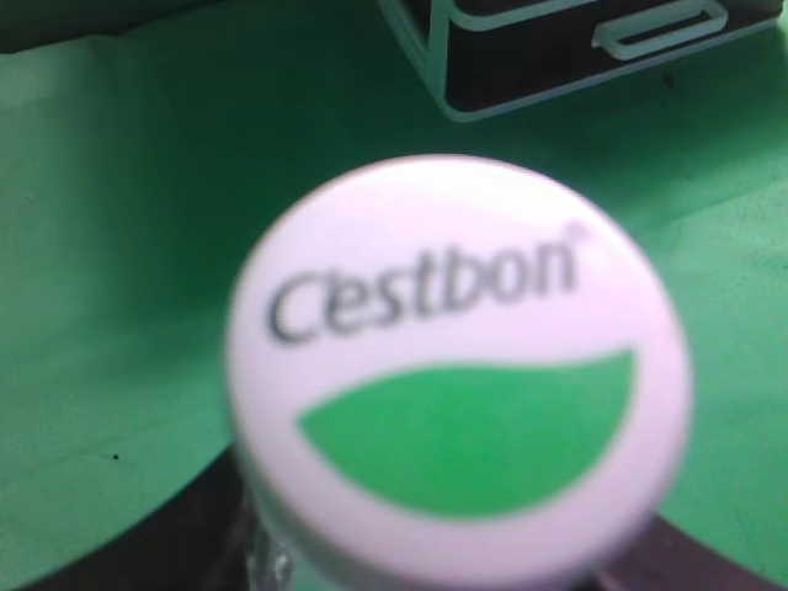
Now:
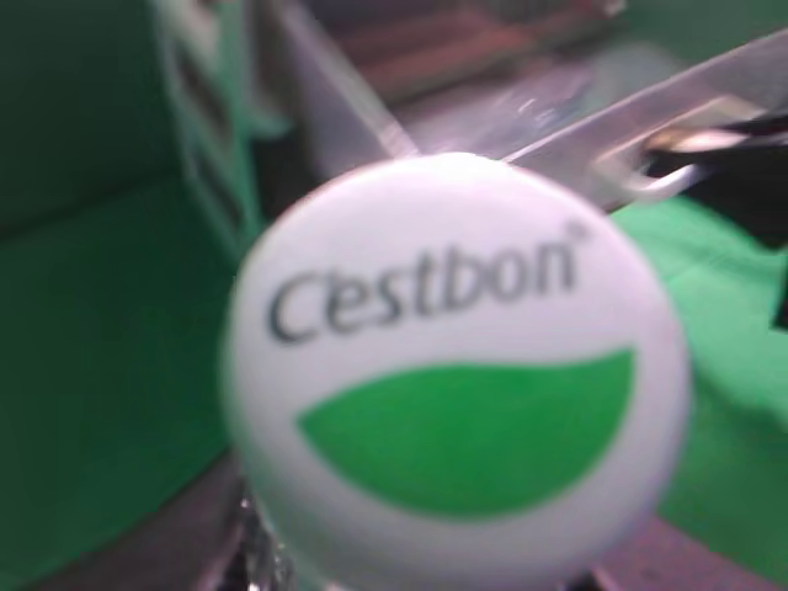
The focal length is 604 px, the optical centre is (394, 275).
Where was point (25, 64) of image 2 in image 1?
out of view
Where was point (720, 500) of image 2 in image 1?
out of view
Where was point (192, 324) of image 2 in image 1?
[366, 115]
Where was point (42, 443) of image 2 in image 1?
[229, 207]
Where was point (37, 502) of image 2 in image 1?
[227, 258]
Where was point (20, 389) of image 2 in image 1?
[208, 155]
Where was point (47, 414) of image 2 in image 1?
[233, 181]
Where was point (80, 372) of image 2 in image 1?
[261, 147]
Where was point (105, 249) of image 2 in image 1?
[281, 29]
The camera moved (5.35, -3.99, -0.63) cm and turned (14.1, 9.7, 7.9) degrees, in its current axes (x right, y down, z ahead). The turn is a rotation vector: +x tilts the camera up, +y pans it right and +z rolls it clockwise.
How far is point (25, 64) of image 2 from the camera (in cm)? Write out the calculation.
Same point in image 1: out of view, so can't triangulate
Estimated depth ≈ 50.4 cm
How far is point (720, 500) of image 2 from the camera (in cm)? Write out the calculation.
Same point in image 1: out of view, so can't triangulate
Estimated depth ≈ 44.4 cm
